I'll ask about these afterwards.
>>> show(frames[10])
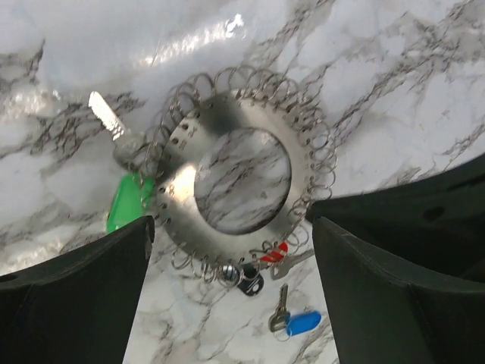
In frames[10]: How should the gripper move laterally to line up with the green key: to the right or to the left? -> left
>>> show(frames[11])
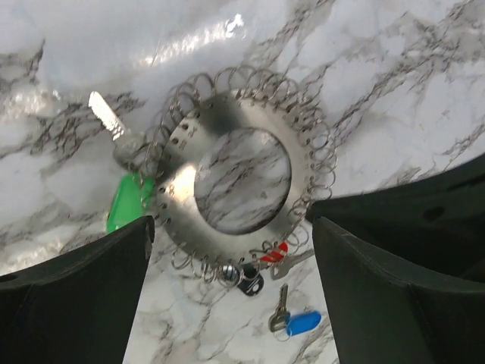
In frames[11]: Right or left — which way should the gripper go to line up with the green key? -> left
